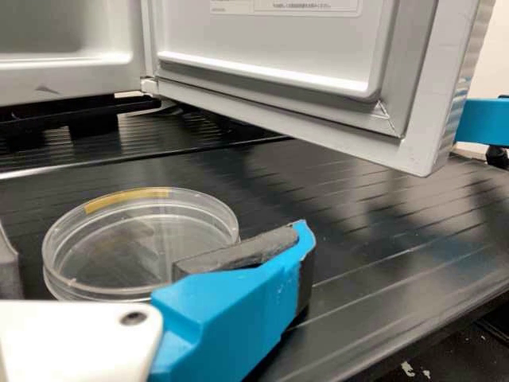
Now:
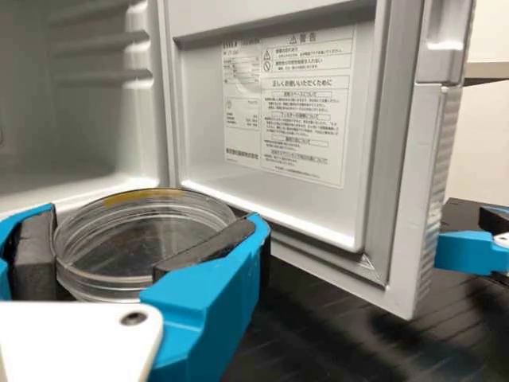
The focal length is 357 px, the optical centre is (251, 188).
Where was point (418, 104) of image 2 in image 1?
out of view
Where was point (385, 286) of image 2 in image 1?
[400, 138]
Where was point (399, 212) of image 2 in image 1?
[434, 31]
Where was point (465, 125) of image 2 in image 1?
hidden
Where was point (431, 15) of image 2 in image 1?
out of view
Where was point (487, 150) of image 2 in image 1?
[495, 67]
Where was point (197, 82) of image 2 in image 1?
out of view
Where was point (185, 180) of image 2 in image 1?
[162, 51]
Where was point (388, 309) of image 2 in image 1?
[400, 166]
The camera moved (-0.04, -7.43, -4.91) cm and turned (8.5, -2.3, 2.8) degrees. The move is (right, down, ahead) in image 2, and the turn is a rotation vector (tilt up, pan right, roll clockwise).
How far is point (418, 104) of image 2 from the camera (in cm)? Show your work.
Match in image 1: out of view, so can't triangulate
Depth ~ 22.0 cm
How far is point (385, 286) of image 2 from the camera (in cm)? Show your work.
Match in image 1: (400, 138)
Lens distortion: small
Without the rotation = (400, 138) rotated by (-8.5, 2.3, -2.8) degrees = (414, 183)
Parallax in y = 183 - 286 = -103 px
Pixels from centre = 183 - 188 = -5 px
Depth = (focal length * move down - pixels from centre * move ahead) / parallax = (357 * (-7.43) - (-5) * (-4.91)) / (-103) = (-2652.51 - 24.55) / (-103) = -2677.06 / (-103) = 26.0 cm
